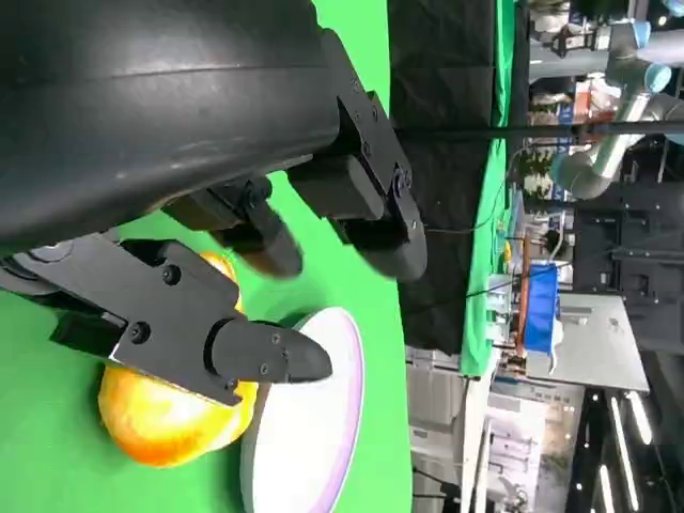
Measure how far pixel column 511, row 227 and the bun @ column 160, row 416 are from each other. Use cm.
150.6 cm
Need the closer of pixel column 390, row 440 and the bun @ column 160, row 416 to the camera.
the bun @ column 160, row 416
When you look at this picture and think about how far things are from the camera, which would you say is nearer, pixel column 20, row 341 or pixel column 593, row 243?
pixel column 20, row 341
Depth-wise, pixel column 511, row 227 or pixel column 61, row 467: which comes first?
pixel column 61, row 467
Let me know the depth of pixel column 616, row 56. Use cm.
129.4 cm
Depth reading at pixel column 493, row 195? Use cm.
100.8 cm
